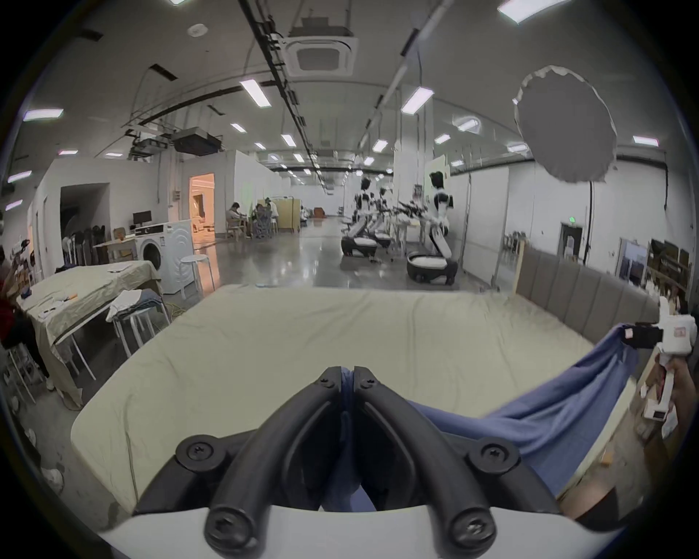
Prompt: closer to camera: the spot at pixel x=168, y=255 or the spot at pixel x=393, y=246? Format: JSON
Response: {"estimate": "spot at pixel x=168, y=255"}

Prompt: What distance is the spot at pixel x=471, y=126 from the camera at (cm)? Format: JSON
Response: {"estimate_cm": 578}

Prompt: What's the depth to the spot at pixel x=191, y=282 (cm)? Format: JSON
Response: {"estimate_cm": 227}

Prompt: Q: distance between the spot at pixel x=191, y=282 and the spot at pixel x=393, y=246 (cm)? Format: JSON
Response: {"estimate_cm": 466}

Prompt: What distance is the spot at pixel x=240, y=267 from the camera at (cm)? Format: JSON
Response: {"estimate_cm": 339}

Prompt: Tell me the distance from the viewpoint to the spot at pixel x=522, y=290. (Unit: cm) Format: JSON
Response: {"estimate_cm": 114}

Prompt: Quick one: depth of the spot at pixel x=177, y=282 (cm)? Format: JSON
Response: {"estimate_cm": 193}

